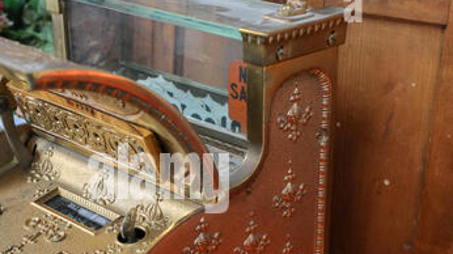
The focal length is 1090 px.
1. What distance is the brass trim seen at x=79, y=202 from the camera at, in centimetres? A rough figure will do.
113 cm
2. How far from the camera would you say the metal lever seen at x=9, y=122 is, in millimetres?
1168 mm
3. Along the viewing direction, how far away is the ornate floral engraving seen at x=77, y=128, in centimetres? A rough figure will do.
110 cm
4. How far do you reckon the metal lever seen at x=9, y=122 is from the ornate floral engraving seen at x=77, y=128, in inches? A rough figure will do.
4 in
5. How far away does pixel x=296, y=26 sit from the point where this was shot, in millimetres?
1014 mm
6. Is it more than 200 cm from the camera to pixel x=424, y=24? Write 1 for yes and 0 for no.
0
